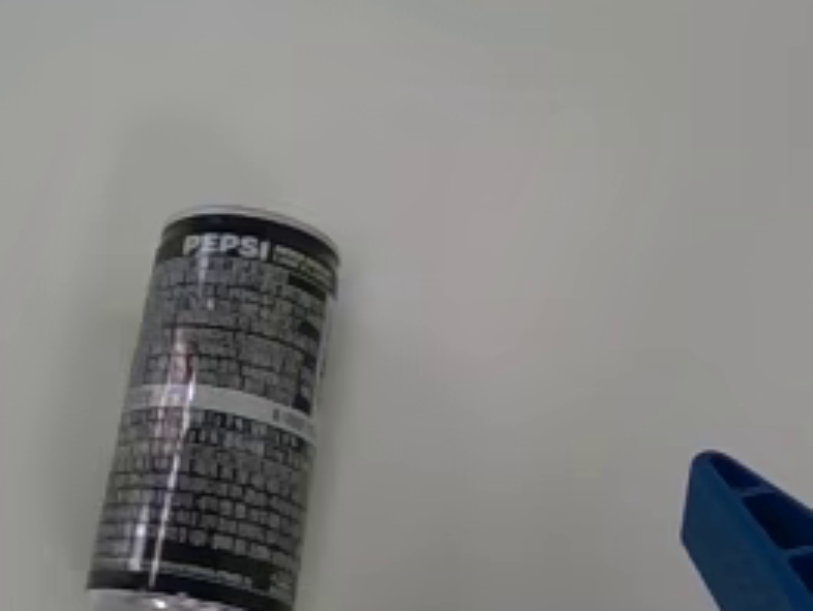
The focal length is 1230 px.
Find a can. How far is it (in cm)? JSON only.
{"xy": [209, 482], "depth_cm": 29.4}
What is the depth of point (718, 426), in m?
0.392
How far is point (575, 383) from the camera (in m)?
0.386
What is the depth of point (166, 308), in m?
0.323
